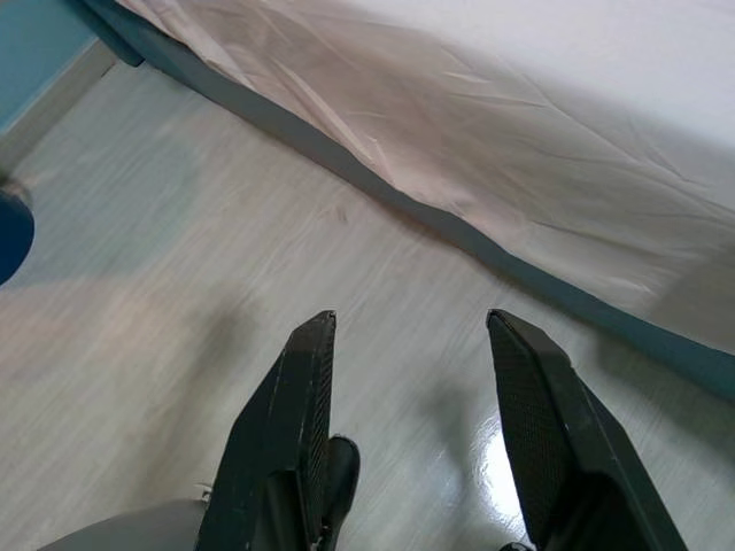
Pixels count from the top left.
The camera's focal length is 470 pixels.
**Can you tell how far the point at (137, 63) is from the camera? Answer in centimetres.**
106.2

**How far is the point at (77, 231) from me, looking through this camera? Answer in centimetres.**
95.8

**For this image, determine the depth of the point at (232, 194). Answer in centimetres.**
88.6

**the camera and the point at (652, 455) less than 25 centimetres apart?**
No.

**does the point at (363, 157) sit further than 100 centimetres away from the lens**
No.

